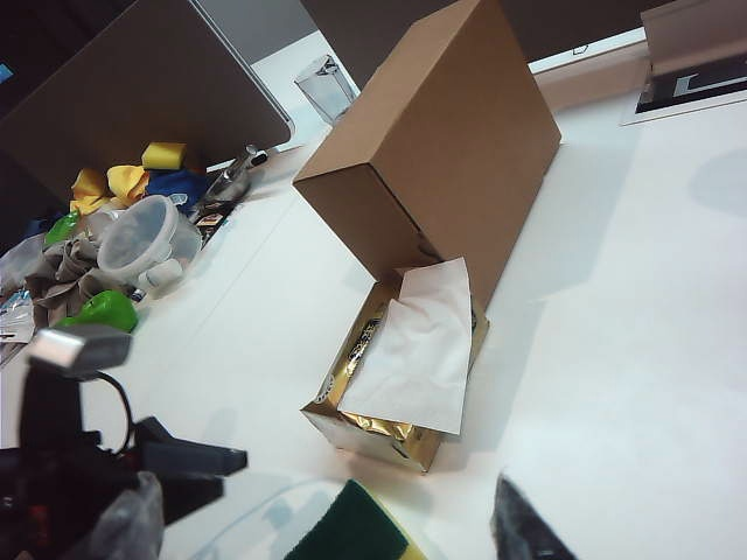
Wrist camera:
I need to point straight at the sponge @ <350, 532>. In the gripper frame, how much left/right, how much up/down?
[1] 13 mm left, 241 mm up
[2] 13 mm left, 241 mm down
[2]
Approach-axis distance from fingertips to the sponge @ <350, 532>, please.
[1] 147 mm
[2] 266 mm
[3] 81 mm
[1]
